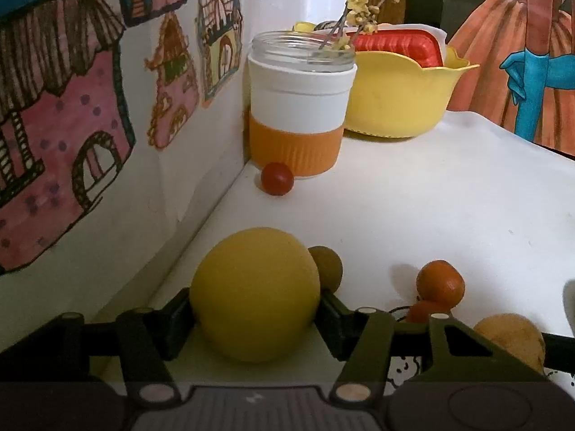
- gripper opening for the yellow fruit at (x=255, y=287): 55 mm
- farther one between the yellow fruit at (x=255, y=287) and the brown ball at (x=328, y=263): the brown ball
